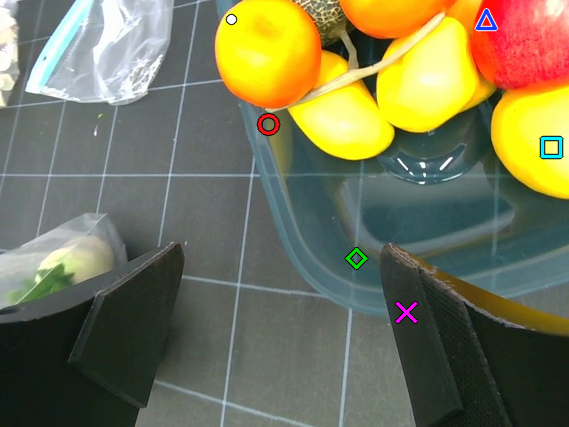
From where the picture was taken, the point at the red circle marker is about 0.269 meters away.
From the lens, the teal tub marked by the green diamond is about 0.295 meters away.
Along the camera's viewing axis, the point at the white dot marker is 0.228 meters out.
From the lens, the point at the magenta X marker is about 0.119 meters away.
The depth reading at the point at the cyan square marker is 0.202 meters.
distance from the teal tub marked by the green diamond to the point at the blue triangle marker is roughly 0.188 meters
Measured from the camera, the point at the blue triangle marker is 0.202 meters away.
